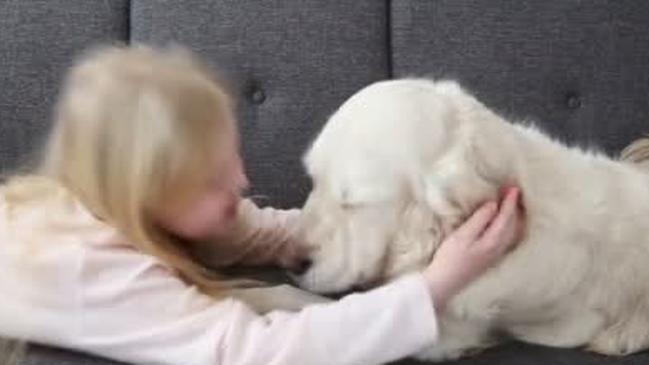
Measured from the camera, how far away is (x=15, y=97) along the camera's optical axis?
1.90 m

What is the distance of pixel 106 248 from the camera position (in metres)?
1.14

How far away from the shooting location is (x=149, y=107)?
110cm

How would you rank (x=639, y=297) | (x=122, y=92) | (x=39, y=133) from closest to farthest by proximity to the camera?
1. (x=122, y=92)
2. (x=639, y=297)
3. (x=39, y=133)

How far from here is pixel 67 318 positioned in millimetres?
1122

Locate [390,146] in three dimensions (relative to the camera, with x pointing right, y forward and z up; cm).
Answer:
(12, 123, 6)

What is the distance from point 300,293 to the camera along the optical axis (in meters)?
1.37

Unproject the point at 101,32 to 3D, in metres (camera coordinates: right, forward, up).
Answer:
(-0.67, 1.97, 0.45)

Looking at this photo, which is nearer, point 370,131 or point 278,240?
point 370,131

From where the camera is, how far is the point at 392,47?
2.09 metres

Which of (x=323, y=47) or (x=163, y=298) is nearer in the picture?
(x=163, y=298)

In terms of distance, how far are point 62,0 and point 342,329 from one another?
141cm

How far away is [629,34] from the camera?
2.13 m

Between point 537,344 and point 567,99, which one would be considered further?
point 567,99

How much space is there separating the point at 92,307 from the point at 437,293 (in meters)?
0.59

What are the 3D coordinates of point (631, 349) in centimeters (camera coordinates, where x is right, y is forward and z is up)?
(59, 137, -32)

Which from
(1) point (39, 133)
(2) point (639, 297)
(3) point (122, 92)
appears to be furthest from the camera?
(1) point (39, 133)

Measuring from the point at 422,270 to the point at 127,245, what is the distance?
1.78ft

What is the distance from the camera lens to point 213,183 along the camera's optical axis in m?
1.19

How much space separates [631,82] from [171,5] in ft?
4.55

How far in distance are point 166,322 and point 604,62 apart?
1606mm

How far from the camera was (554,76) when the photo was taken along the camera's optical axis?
209 cm

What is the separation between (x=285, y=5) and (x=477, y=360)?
1177mm
